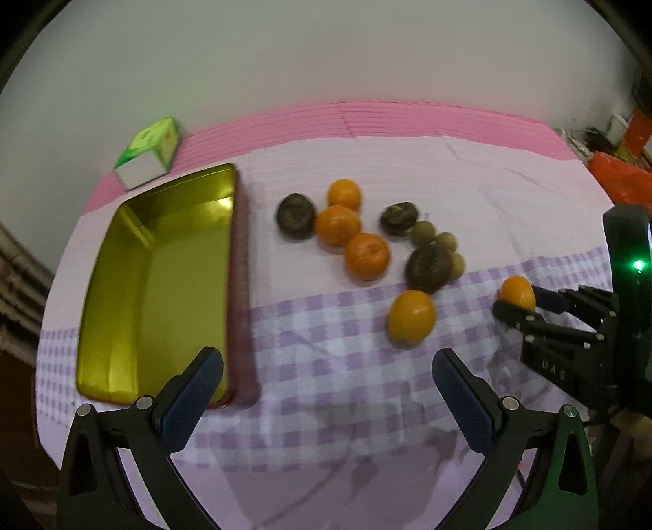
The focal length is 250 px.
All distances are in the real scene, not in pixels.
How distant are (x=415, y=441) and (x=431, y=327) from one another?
0.087m

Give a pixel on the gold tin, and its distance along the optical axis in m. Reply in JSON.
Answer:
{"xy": [159, 281], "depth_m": 0.223}

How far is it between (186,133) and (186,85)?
105 millimetres

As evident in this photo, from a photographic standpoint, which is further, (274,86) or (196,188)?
(274,86)

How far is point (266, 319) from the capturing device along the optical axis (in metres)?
0.200

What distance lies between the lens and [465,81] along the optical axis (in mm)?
347

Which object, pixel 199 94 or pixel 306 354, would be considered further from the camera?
pixel 199 94

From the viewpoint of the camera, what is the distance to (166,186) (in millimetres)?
237

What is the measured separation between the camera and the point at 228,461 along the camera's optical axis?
0.141 m

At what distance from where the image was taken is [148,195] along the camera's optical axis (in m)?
0.235

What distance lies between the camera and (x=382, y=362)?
17.7 centimetres

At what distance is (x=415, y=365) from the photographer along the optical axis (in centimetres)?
17.3

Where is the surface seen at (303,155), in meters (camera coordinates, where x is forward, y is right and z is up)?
(0.309, -0.030, 0.163)

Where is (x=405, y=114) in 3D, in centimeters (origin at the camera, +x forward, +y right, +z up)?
(36.7, 14.2, 29.1)

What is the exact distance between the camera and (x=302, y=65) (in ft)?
1.059

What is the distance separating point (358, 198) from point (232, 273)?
0.137 meters

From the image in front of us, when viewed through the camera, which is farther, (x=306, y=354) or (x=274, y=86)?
(x=274, y=86)

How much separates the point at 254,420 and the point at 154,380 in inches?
4.08
